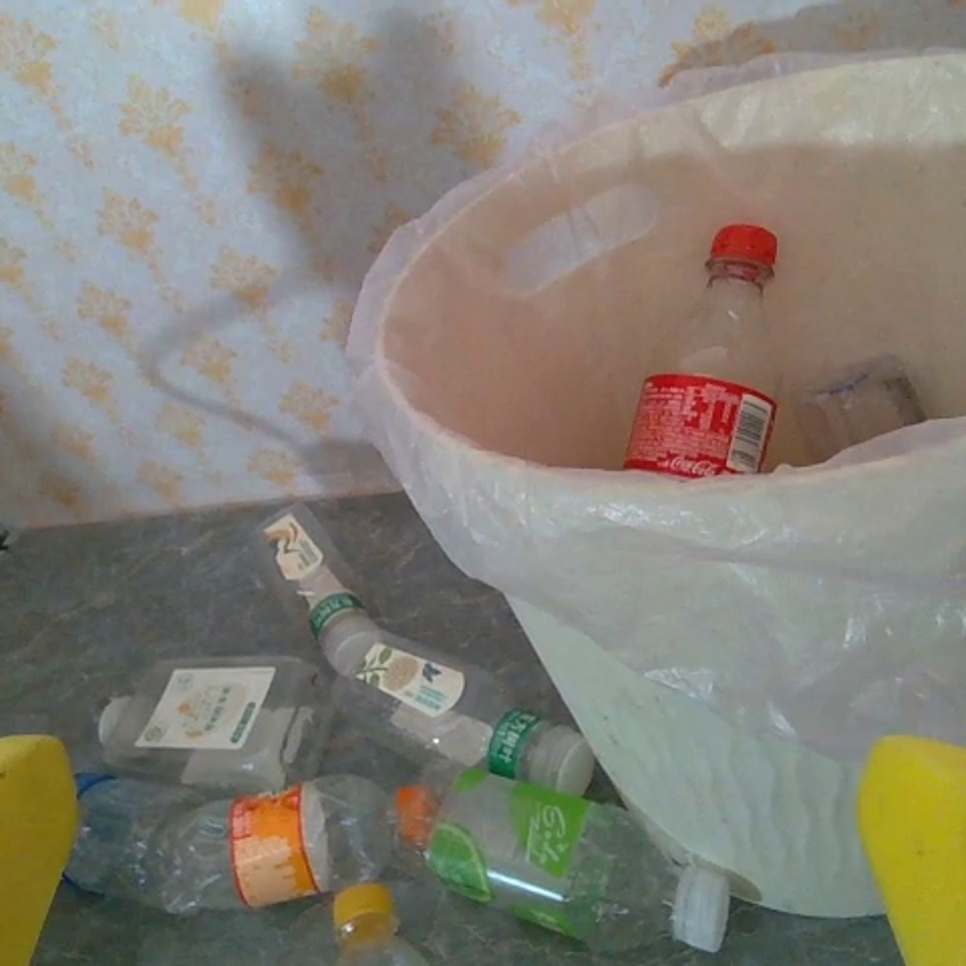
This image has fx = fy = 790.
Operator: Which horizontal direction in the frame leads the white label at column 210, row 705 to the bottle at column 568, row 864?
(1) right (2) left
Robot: (1) right
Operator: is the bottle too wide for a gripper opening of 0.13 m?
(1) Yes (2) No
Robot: (2) No
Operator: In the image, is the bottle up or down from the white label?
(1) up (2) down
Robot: (2) down
